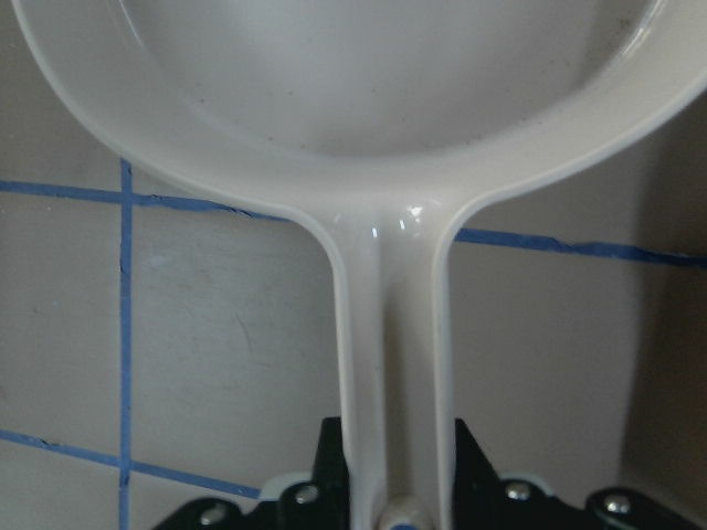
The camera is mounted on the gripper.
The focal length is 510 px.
Input: Which object has the greater depth, pixel column 359, row 405 or pixel column 158, row 194? Answer in a sentence.
Output: Checking pixel column 359, row 405 against pixel column 158, row 194, the farther from the camera turns out to be pixel column 158, row 194.
Input: Say which is more distant from the camera: pixel column 207, row 435 or pixel column 402, row 31. Answer in a sentence.
Output: Of pixel column 207, row 435 and pixel column 402, row 31, the camera is farther from pixel column 207, row 435.
Input: does pixel column 105, row 400 sit closer to the lens than pixel column 461, row 316 does
Write 1 for yes and 0 for no.
Output: 0
Input: What's the depth of pixel column 313, row 23 in this frame? Give it in meters. Answer in a sentence.
Output: The distance between the lens and pixel column 313, row 23 is 0.186 m.
Input: Say how far pixel column 158, row 194 is from pixel column 461, row 316. Give it in meters. Answer in a sentence.
Output: The vector from pixel column 158, row 194 to pixel column 461, row 316 has a length of 0.261 m.
